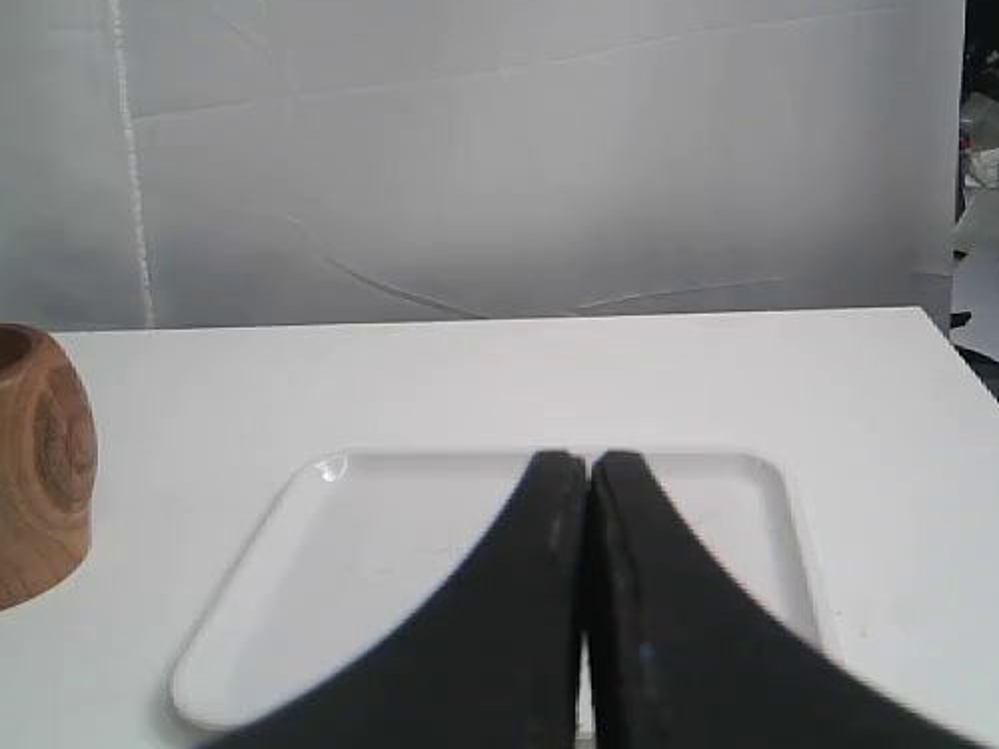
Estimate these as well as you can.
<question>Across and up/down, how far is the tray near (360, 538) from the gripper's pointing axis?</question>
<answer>left: 10.4 cm, then down: 21.0 cm</answer>
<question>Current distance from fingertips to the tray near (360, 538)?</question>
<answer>39.5 cm</answer>
